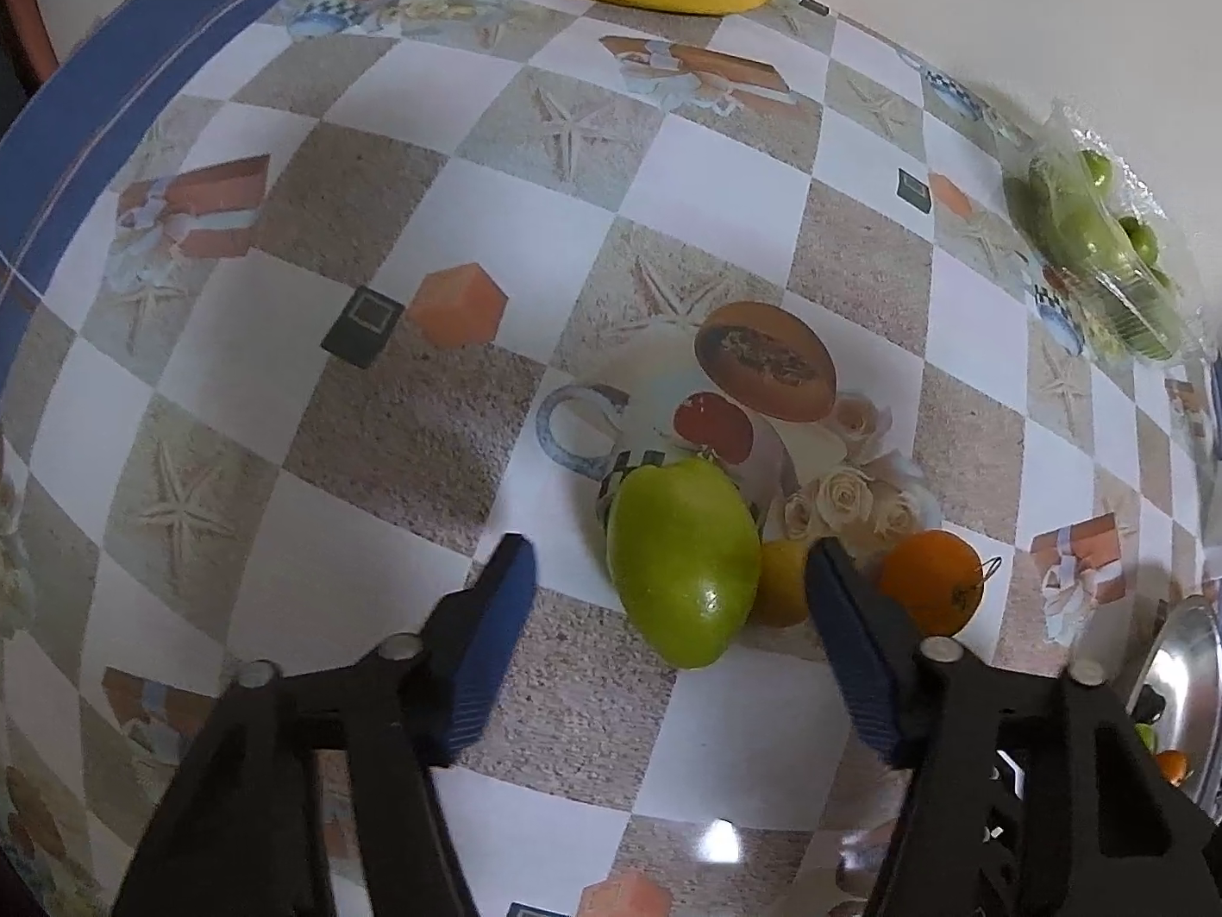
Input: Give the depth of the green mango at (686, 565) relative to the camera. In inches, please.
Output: around 4.6 in
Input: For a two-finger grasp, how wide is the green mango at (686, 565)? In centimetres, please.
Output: around 3.8 cm
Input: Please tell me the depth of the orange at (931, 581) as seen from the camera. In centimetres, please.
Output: around 13.8 cm
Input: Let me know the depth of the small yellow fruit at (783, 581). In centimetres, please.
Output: around 13.6 cm
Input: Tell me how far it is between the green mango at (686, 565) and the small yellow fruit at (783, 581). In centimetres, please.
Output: around 3.5 cm
